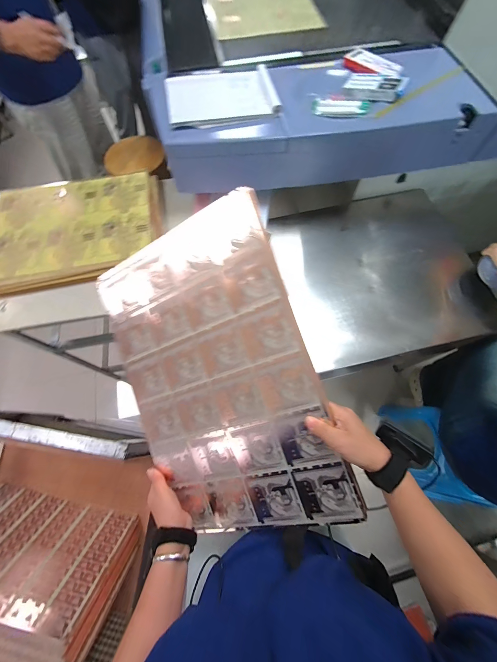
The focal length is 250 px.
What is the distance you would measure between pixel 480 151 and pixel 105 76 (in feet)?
5.339

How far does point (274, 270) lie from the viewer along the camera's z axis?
38.8 centimetres

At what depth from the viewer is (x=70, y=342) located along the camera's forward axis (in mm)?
912

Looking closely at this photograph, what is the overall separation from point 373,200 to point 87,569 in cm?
150.6

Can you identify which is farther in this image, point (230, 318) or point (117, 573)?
point (117, 573)

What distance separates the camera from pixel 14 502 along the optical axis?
2.728 ft

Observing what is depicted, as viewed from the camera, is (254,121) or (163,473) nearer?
(163,473)

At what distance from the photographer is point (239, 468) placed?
42.1 cm

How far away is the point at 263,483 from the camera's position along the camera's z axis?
0.410 metres

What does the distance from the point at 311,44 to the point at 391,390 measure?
1459 mm

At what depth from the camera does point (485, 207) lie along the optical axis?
3.510 ft

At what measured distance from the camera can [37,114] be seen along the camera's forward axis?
0.898m

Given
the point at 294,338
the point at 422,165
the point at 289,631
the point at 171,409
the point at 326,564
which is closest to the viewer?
the point at 289,631

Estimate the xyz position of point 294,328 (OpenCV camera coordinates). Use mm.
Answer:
(69, -4, 381)

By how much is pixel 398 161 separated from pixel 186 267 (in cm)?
79.1

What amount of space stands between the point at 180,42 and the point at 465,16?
87.2 centimetres

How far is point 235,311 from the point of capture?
0.408m

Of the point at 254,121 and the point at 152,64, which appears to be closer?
the point at 254,121

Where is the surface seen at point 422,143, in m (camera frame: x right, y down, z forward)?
(0.512, -0.553, 0.742)

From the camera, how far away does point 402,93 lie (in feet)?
2.244

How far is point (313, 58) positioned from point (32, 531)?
170.0cm

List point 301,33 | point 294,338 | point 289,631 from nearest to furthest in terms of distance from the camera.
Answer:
point 289,631
point 294,338
point 301,33

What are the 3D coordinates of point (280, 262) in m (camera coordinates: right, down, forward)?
(0.113, -0.240, 0.886)
